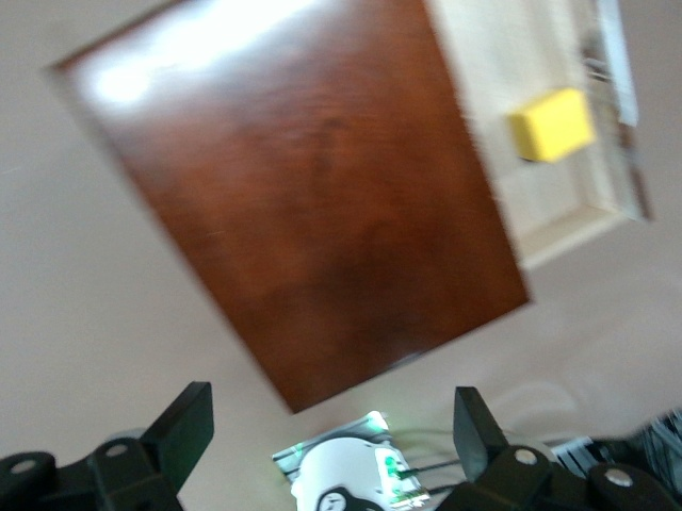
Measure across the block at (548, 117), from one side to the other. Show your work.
Actual span ≈ 6.7 cm
Edge pixels: (537, 96), (567, 154)
Span in pixels = sqrt((567 - 537)^2 + (154 - 96)^2) = 65 px
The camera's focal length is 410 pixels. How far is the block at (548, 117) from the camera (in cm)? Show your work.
Depth = focal length * actual span / span in pixels = 410 * 6.7 / 65 = 42.3 cm
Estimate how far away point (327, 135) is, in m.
0.309
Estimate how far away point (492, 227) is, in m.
0.349
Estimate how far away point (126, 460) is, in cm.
10.6
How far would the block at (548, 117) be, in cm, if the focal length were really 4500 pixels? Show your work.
Depth = focal length * actual span / span in pixels = 4500 * 6.7 / 65 = 463.8 cm
